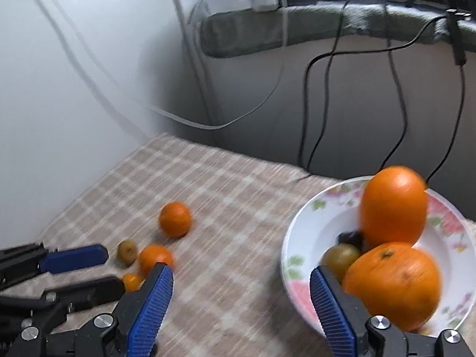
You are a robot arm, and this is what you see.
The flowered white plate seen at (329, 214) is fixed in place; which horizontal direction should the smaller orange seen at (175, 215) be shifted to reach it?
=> Right
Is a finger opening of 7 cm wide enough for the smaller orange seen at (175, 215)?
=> Yes
